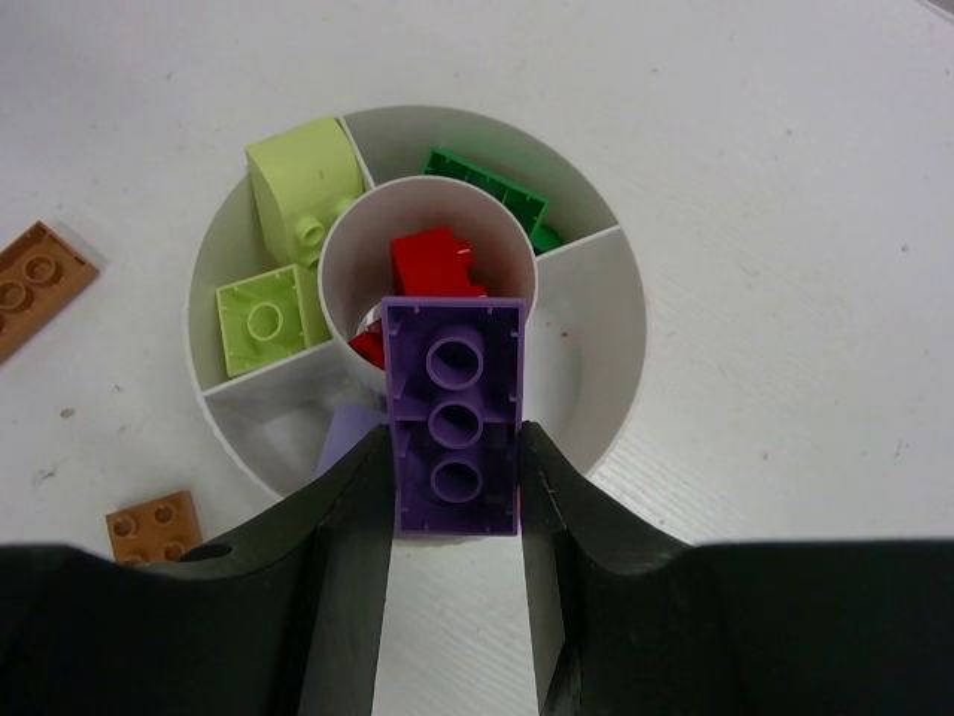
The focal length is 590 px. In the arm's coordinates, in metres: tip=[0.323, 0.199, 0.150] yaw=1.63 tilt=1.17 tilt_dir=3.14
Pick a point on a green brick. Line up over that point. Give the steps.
Green brick: pixel (270, 312)
Where the gripper would land: (459, 438)
Gap right in the picture ≈ -0.059 m
Gap up in the picture ≈ 0.049 m
Picture right, in the arm's axes = (cos(yaw), sin(yaw)) = (cos(1.63), sin(1.63)) = (-0.059, 0.998)
Picture up, in the arm's axes = (-sin(yaw), cos(yaw)) = (-0.998, -0.059)
Move = gap right × picture right + gap up × picture up = -0.059 × (-0.059, 0.998) + 0.049 × (-0.998, -0.059) = (-0.045, -0.062) m
Target = tip + move = (0.323, 0.199) + (-0.045, -0.062) = (0.278, 0.137) m
Length of the move = √((-0.045)² + (-0.062)²) = 0.077 m
Lined up already (within 0.02 m)? 0.077 ≥ 0.02, so no
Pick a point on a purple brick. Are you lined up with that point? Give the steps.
Purple brick: pixel (452, 349)
Where the gripper would land: (459, 438)
Gap right in the picture ≈ -0.003 m
Gap up in the picture ≈ 0.017 m
Picture right, in the arm's axes = (cos(yaw), sin(yaw)) = (cos(1.63), sin(1.63)) = (-0.059, 0.998)
Picture up, in the arm's axes = (-sin(yaw), cos(yaw)) = (-0.998, -0.059)
Move = gap right × picture right + gap up × picture up = -0.003 × (-0.059, 0.998) + 0.017 × (-0.998, -0.059) = (-0.017, -0.004) m
Target = tip + move = (0.323, 0.199) + (-0.017, -0.004) = (0.306, 0.195) m
Length of the move = √((-0.017)² + (-0.004)²) = 0.017 m
Lined up (within 0.02 m)? 0.017 < 0.02, so yes
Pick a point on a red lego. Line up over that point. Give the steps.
Red lego: pixel (433, 261)
Where the gripper would land: (459, 438)
Gap right in the picture ≈ -0.007 m
Gap up in the picture ≈ 0.055 m
Picture right, in the arm's axes = (cos(yaw), sin(yaw)) = (cos(1.63), sin(1.63)) = (-0.059, 0.998)
Picture up, in the arm's axes = (-sin(yaw), cos(yaw)) = (-0.998, -0.059)
Move = gap right × picture right + gap up × picture up = -0.007 × (-0.059, 0.998) + 0.055 × (-0.998, -0.059) = (-0.054, -0.010) m
Target = tip + move = (0.323, 0.199) + (-0.054, -0.010) = (0.269, 0.189) m
Length of the move = √((-0.054)² + (-0.010)²) = 0.055 m
Lined up already (within 0.02 m)? 0.055 ≥ 0.02, so no
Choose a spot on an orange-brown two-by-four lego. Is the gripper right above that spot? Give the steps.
Orange-brown two-by-four lego: pixel (45, 272)
Where the gripper would land: (459, 438)
Gap right in the picture ≈ -0.175 m
Gap up in the picture ≈ 0.092 m
Picture right, in the arm's axes = (cos(yaw), sin(yaw)) = (cos(1.63), sin(1.63)) = (-0.059, 0.998)
Picture up, in the arm's axes = (-sin(yaw), cos(yaw)) = (-0.998, -0.059)
Move = gap right × picture right + gap up × picture up = -0.175 × (-0.059, 0.998) + 0.092 × (-0.998, -0.059) = (-0.081, -0.180) m
Target = tip + move = (0.323, 0.199) + (-0.081, -0.180) = (0.242, 0.019) m
Length of the move = √((-0.081)² + (-0.180)²) = 0.197 m
Lined up (within 0.02 m)? 0.197 ≥ 0.02, so no
